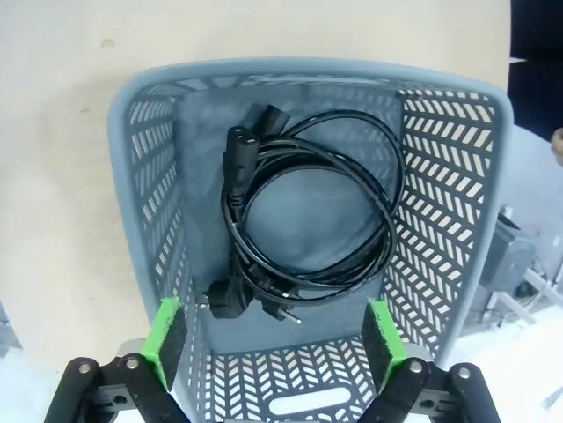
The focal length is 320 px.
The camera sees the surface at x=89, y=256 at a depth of 0.272 metres.
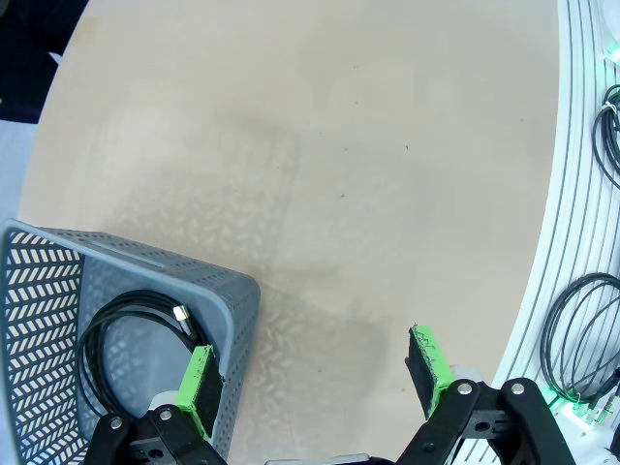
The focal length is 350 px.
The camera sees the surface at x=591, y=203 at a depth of 0.439 metres.
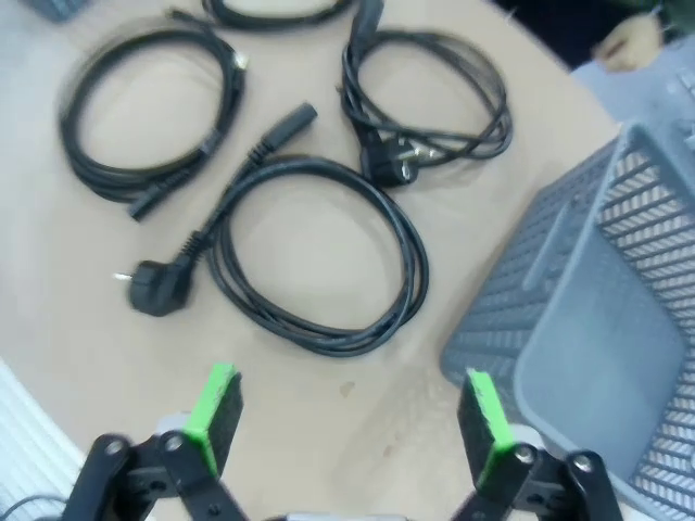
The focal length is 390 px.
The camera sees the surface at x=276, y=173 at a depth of 0.283 metres.
